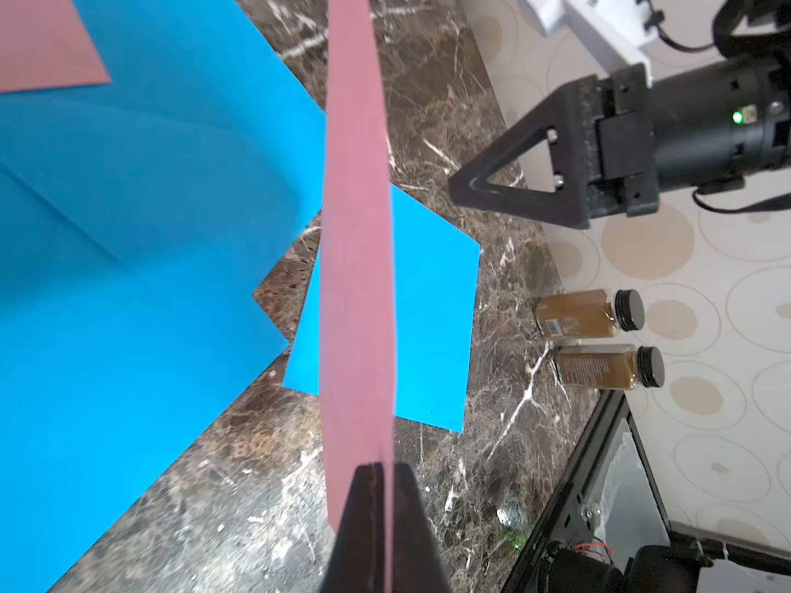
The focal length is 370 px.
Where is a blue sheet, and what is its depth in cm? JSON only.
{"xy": [113, 147], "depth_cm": 21.4}
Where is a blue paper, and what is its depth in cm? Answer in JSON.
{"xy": [40, 383], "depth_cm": 17.8}
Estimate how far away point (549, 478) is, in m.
0.428
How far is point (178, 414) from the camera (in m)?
0.211
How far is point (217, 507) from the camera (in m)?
0.215
